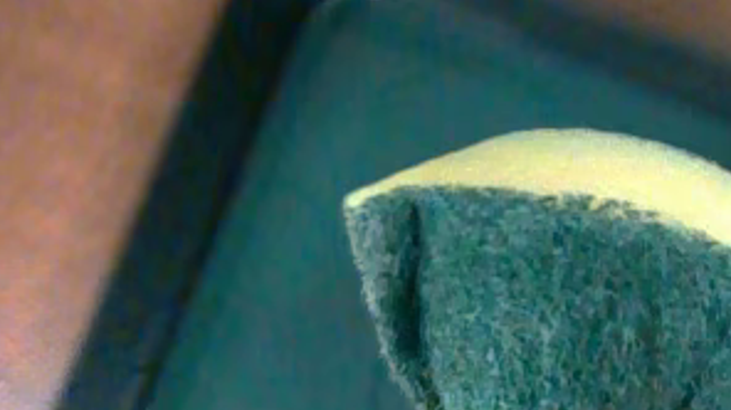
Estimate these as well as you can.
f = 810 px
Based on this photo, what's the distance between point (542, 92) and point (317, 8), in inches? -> 3.2 inches
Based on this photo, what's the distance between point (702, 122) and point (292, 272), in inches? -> 5.6 inches
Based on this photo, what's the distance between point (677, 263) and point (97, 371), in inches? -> 8.7 inches
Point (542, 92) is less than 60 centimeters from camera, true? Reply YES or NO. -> YES
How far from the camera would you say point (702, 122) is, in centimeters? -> 23.8 centimeters
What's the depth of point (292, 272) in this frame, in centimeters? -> 27.3 centimeters
